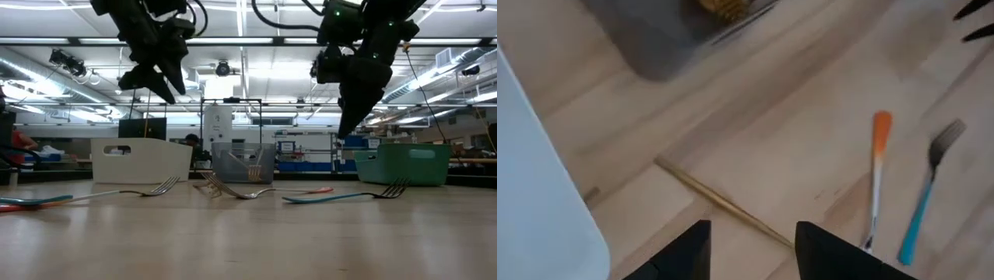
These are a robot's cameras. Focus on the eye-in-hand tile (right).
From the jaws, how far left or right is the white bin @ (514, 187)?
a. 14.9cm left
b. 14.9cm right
a

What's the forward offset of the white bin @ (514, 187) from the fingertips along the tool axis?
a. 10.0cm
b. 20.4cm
a

